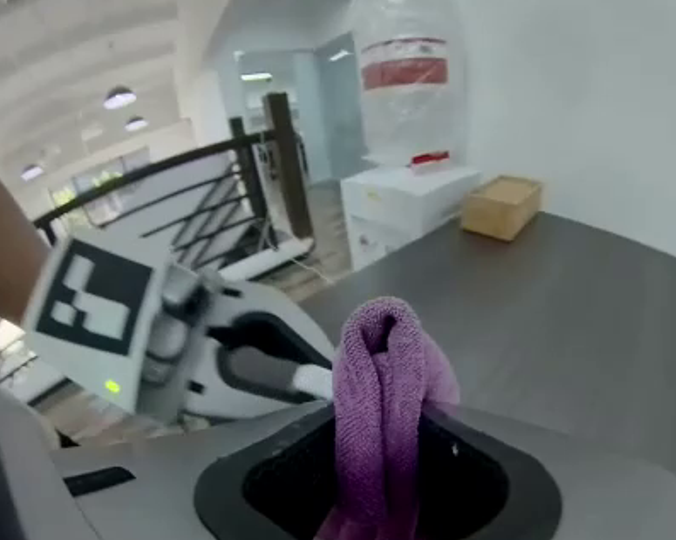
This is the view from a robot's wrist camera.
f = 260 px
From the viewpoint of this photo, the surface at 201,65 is 275 cm away.
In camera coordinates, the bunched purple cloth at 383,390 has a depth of 9 cm.
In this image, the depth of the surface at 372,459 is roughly 8 cm.
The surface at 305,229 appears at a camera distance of 214 cm.
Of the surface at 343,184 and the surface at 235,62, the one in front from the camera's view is the surface at 343,184.
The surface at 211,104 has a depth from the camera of 306 cm.
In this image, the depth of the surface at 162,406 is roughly 13 cm.
